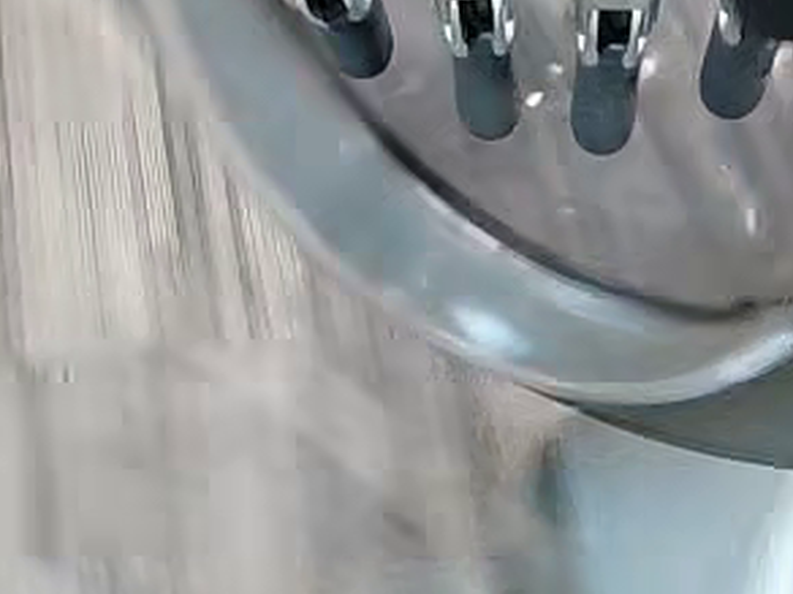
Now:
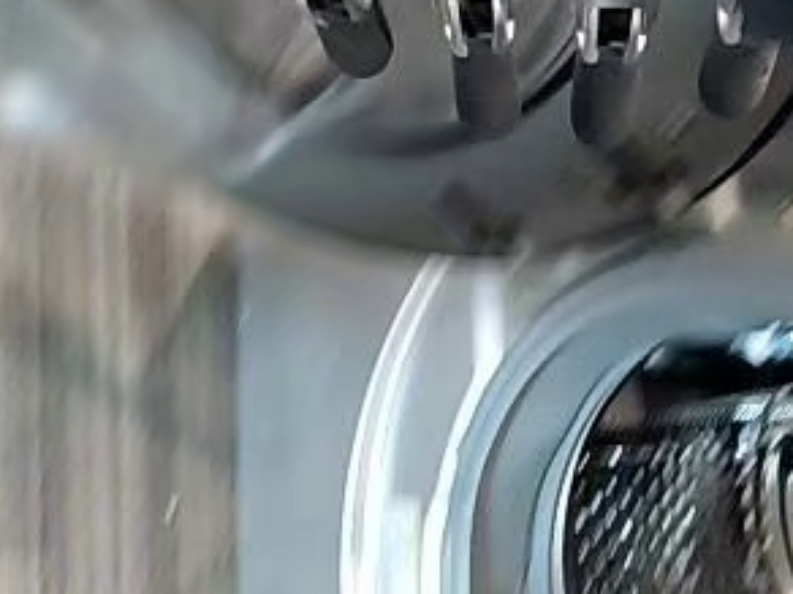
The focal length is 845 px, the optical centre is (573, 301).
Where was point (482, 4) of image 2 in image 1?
on the gripper
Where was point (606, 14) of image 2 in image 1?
on the gripper
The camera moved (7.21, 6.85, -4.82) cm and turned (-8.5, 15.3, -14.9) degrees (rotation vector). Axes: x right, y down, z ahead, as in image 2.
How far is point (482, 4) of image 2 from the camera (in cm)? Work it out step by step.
In image 1: it moves with the camera, so can't triangulate
Depth by eye ≈ 17.1 cm
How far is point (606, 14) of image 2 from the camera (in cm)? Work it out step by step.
In image 1: it moves with the camera, so can't triangulate
Depth by eye ≈ 16.7 cm
